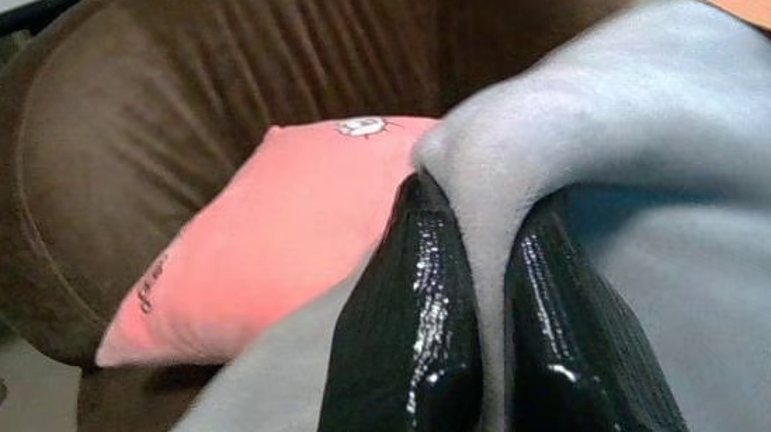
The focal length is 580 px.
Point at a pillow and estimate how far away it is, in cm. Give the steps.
Pixel: (299, 215)
Endpoints: (167, 363), (382, 118)
Size in the image = sqrt((382 - 167)^2 + (363 - 118)^2) = 326 px
True size: about 35.2 cm
Distance from the camera = focal length * true size / size in the image = 580 * 35.2 / 326 = 62.6 cm
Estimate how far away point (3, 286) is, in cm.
57.4
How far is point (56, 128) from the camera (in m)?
0.660
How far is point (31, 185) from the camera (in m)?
0.616
